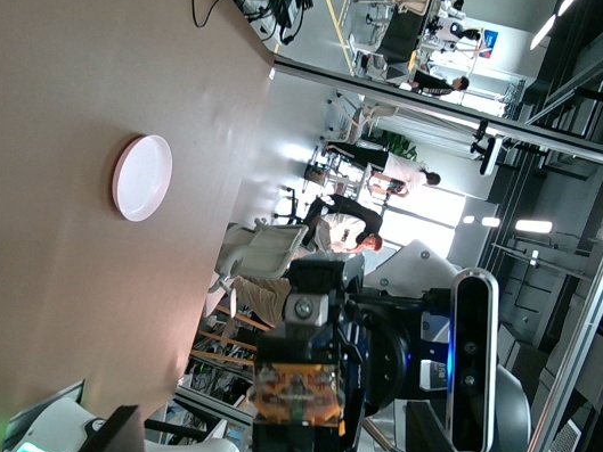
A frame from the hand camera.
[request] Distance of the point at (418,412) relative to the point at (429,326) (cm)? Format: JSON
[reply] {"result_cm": 16.3}
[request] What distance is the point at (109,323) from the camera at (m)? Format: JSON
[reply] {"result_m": 0.995}
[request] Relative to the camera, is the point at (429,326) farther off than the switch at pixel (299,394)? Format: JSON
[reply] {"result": true}
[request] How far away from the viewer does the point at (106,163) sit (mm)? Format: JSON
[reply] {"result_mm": 819}
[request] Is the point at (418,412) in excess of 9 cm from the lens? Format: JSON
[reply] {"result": true}
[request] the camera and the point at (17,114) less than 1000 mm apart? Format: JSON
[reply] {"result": true}
